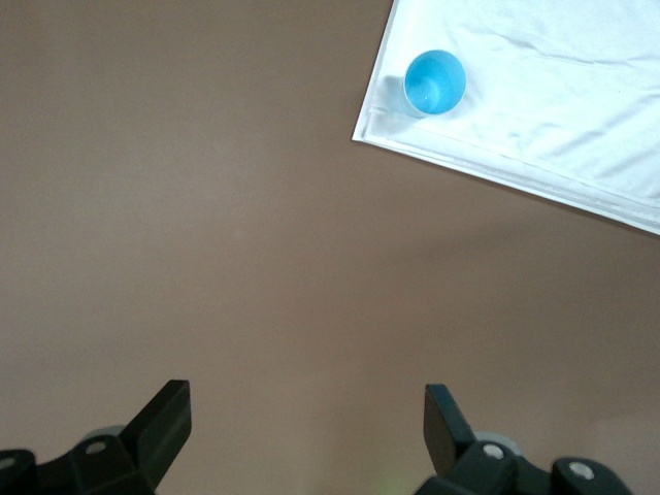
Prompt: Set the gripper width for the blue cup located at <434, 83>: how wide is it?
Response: My estimate is 8.1 centimeters.

